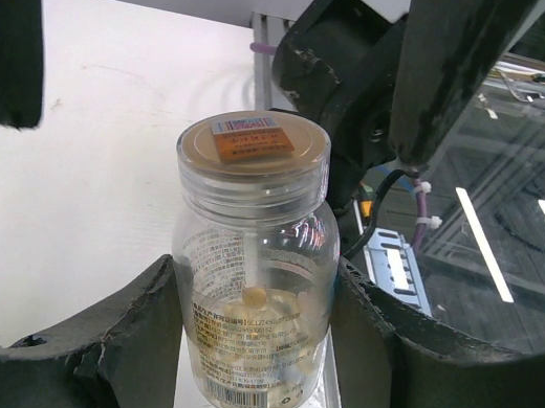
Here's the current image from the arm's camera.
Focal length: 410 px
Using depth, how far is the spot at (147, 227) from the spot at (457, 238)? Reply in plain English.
In the real scene, the spot at (147, 227) and the spot at (457, 238) are separated by 25.5 cm, point to point.
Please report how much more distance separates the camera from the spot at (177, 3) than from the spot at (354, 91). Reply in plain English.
The depth of the spot at (177, 3) exceeds that of the spot at (354, 91) by 30.4 cm.
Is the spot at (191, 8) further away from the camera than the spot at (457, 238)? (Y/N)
Y.
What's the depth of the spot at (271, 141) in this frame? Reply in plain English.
The z-distance from the camera to the spot at (271, 141) is 10.4 cm.
